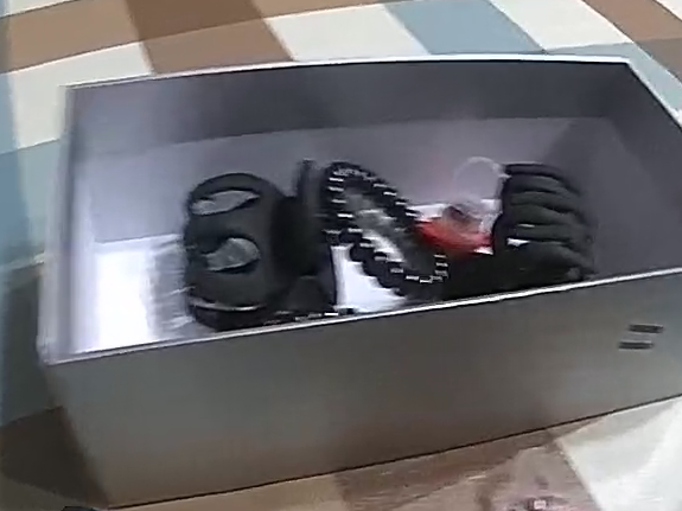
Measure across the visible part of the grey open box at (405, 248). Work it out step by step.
Actual span: about 11.6 cm
Edges: (383, 60), (430, 454)
Apparent span = sqrt((430 - 383)^2 + (454 - 60)^2) = 397 px
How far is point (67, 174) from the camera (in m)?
0.164
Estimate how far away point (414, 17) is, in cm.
35.9
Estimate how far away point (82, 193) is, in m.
0.195
